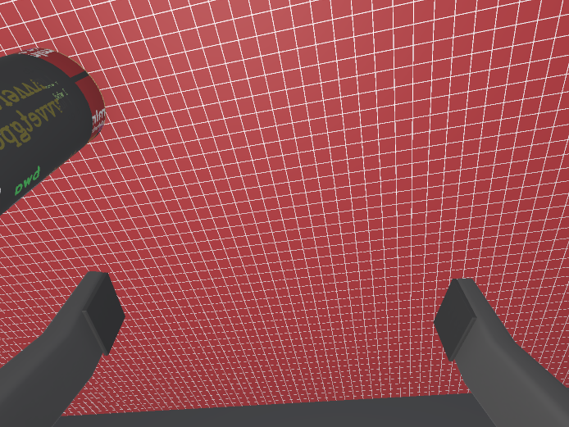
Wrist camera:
- est. distance the surface at (315, 124) to the can at (35, 121) (centimetres): 16.7
- sensor-to-can at (35, 121) distance (centimetres): 18.0
- farther target (the surface at (97, 229), the surface at (99, 153)): surface at (97, 229)
